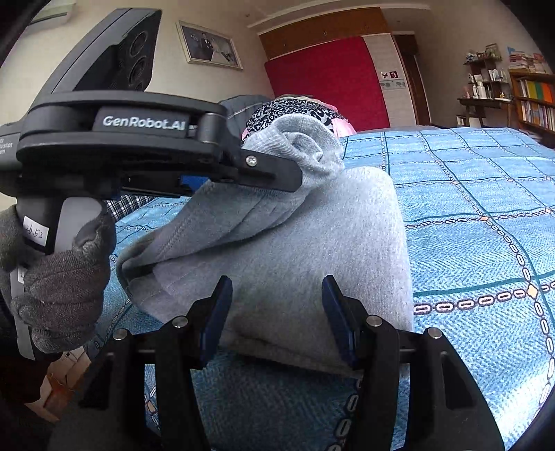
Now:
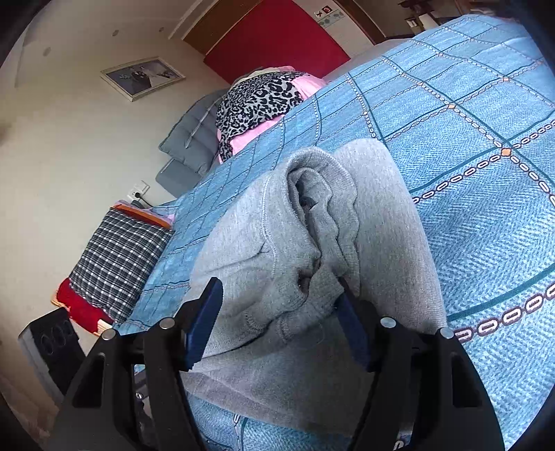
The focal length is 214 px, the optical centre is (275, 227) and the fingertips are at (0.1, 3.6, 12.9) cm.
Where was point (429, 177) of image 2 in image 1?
[416, 217]
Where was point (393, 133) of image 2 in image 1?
[400, 184]
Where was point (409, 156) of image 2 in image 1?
[406, 201]
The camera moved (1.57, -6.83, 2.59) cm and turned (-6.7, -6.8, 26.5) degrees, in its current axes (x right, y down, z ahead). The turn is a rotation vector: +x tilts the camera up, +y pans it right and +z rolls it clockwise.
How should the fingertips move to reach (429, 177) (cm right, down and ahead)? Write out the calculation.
Match in image 1: (416, 217)
Lens distortion: too large to triangulate
Depth by eye ~ 16.4 cm
Right of the camera ~ 15.0 cm
Down from the camera ~ -4.9 cm
From the fingertips = (right, down, depth) - fingertips = (15.0, -4.9, 16.4) - (0.1, 3.6, 12.9) = (14.9, -8.5, 3.5) cm
Would the fingertips close on that exact spot? no
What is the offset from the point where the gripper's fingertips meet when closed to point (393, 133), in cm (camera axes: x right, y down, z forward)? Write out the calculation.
Match in image 1: (400, 184)
Lens distortion: noticeable, but triangulation still works here
With the camera's turn undone = (400, 184) rotated by (6.7, 6.8, -26.5) degrees = (399, 89)
Parallax in y = 89 - 133 = -44 px
Pixels from centre = 89 - 227 = -138 px
Depth = (focal length * move down - pixels from centre * move ahead) / parallax = (214 * (-6.83) - (-138) * 2.59) / (-44) = (-1461.62 - (-357.42)) / (-44) = -1104.2 / (-44) = 25.1 cm
Right of the camera ~ 17.0 cm
Down from the camera ~ -13.7 cm
From the fingertips = (right, down, depth) - fingertips = (17.0, -13.7, 25.1) - (0.1, 3.6, 12.9) = (16.9, -17.3, 12.2) cm
Would the fingertips close on that exact spot? no
